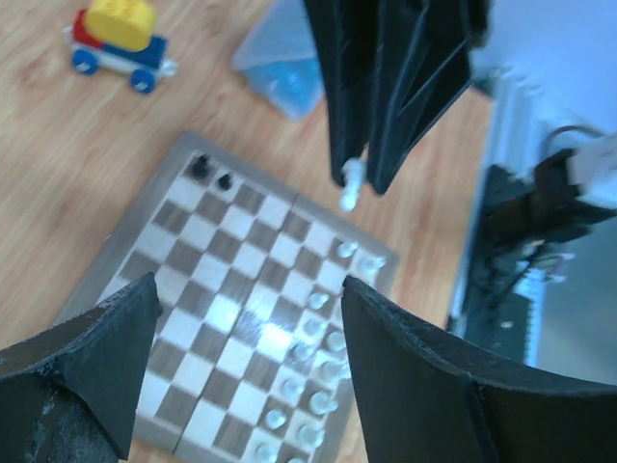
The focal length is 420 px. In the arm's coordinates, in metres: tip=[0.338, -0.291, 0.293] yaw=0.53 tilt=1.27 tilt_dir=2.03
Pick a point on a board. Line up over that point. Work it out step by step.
Board: pixel (235, 245)
Spot straight below the gripper: (179, 351)
Error right in the picture ≈ 0.048 m
Error up in the picture ≈ 0.108 m
Picture right, in the arm's axes = (cos(yaw), sin(yaw)) = (cos(0.53), sin(0.53)) = (0.863, 0.506)
Picture up, in the arm's axes = (-sin(yaw), cos(yaw)) = (-0.506, 0.863)
Move = error right × picture right + error up × picture up = 0.048 × (0.863, 0.506) + 0.108 × (-0.506, 0.863) = (-0.013, 0.117) m
Goal = tip + move = (0.338, -0.291) + (-0.013, 0.117) = (0.325, -0.174) m
Distance to move = √((-0.013)² + 0.117²) = 0.118 m
Lined up before moving (within 0.02 m)? 0.118 ≥ 0.02, so no
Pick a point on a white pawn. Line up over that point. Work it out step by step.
White pawn: pixel (321, 404)
Spot straight below the gripper: (179, 351)
Error right in the picture ≈ 0.137 m
Error up in the picture ≈ -0.043 m
Picture right, in the arm's axes = (cos(yaw), sin(yaw)) = (cos(0.53), sin(0.53)) = (0.863, 0.506)
Picture up, in the arm's axes = (-sin(yaw), cos(yaw)) = (-0.506, 0.863)
Move = error right × picture right + error up × picture up = 0.137 × (0.863, 0.506) + (-0.043) × (-0.506, 0.863) = (0.140, 0.032) m
Goal = tip + move = (0.338, -0.291) + (0.140, 0.032) = (0.478, -0.259) m
Distance to move = √(0.140² + 0.032²) = 0.144 m
Lined up before moving (within 0.02 m)? 0.144 ≥ 0.02, so no
